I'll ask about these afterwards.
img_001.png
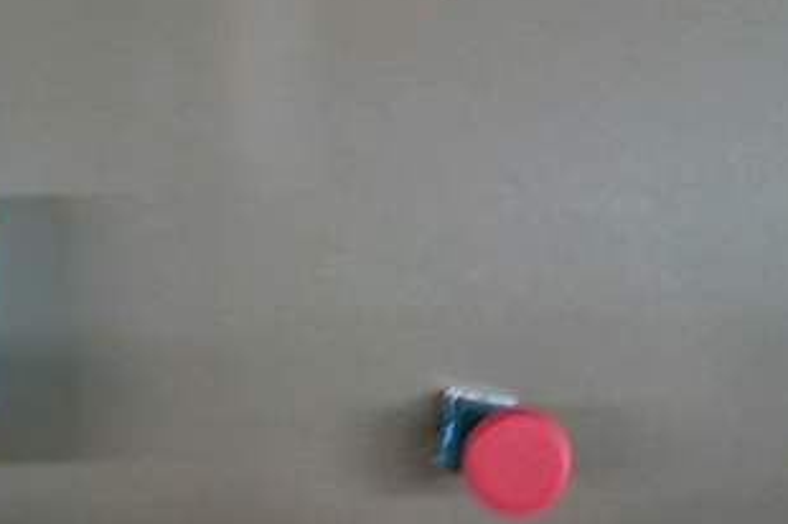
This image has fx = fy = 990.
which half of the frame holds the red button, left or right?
right
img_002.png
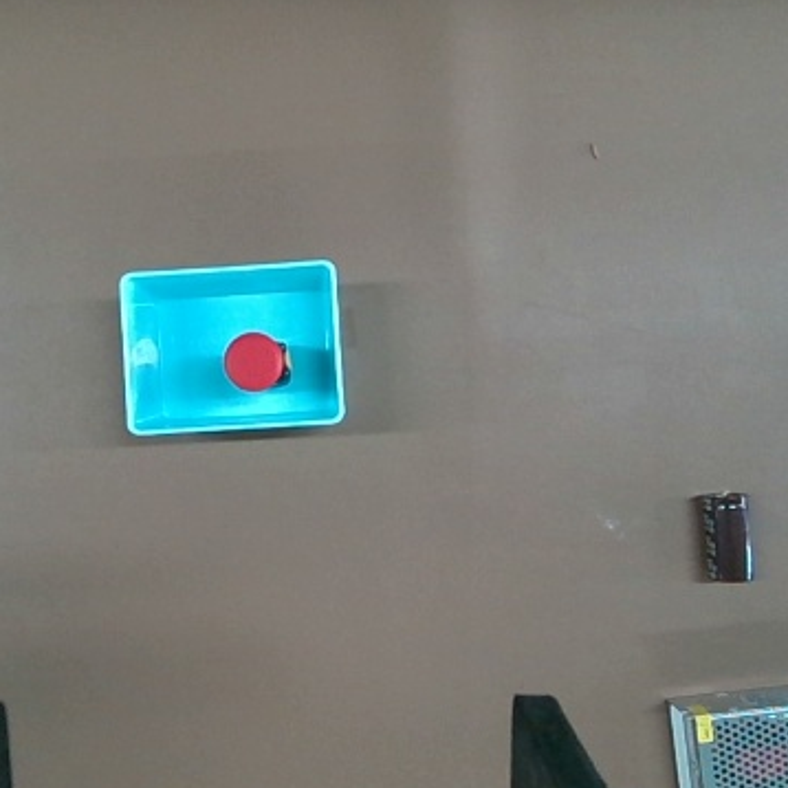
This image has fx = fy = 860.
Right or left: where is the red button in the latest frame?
left
